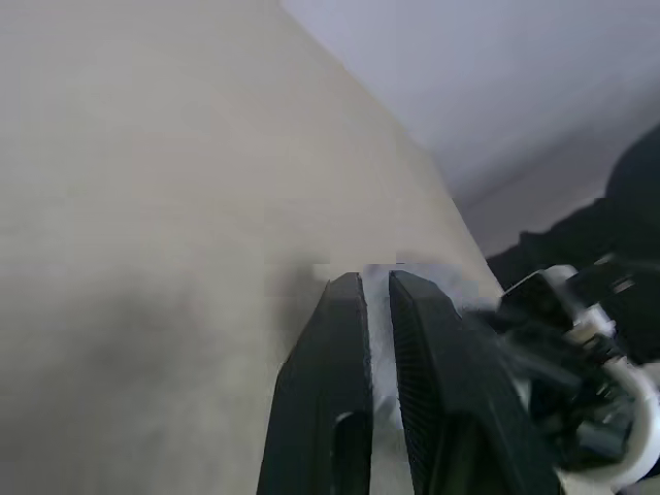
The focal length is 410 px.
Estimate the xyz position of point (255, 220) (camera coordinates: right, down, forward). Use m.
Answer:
(-0.041, -0.017, 0.227)

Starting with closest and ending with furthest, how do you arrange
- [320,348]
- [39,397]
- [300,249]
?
[320,348] → [39,397] → [300,249]

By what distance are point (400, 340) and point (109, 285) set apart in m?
0.104

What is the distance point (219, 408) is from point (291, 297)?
78 mm

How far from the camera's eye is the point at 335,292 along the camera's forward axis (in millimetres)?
86

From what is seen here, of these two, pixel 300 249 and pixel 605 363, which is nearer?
pixel 605 363

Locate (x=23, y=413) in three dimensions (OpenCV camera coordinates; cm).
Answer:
(-7.6, 4.0, 10.0)

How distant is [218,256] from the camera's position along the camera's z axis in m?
0.188

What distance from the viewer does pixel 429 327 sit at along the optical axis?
0.231 feet

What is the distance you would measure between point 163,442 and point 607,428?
18.0 cm

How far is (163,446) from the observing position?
0.120 m

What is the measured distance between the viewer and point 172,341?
5.66 inches

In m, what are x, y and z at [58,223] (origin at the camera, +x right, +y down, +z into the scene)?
(-0.092, -0.009, 0.136)

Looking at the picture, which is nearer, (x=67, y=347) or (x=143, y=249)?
(x=67, y=347)

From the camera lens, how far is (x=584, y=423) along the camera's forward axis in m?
0.175

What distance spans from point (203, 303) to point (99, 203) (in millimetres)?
55

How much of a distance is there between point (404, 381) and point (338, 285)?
0.024 meters

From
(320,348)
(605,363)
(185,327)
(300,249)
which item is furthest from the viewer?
(300,249)

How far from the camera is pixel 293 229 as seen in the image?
0.252 metres

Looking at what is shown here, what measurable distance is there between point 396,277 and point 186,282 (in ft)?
0.339

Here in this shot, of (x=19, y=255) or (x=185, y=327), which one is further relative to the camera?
(x=185, y=327)

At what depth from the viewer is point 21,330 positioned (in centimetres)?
11.0

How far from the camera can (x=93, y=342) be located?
122 mm
